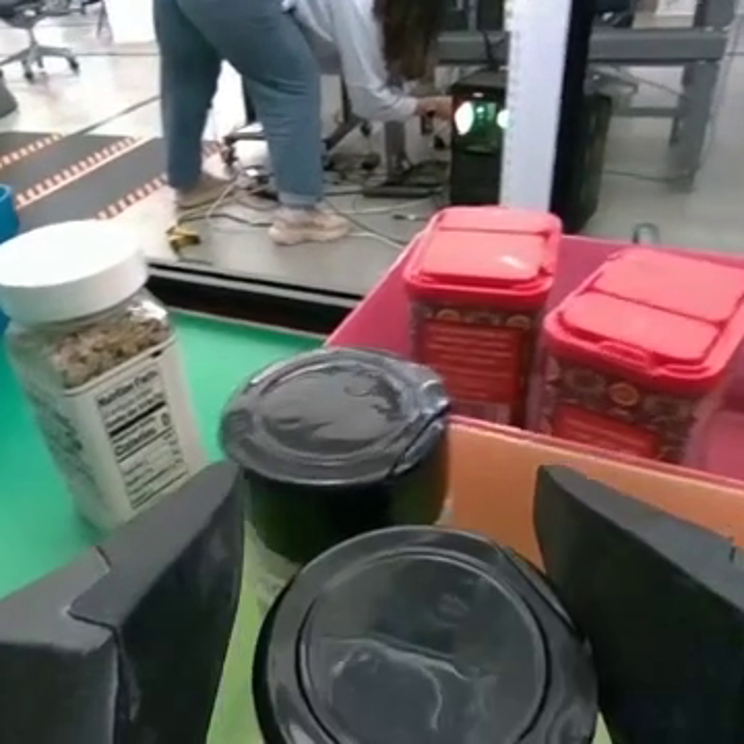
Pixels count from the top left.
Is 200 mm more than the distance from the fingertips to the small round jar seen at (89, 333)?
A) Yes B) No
A

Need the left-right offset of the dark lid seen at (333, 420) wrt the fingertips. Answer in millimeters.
left 10 mm

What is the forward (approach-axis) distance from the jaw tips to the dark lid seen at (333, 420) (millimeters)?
17 mm

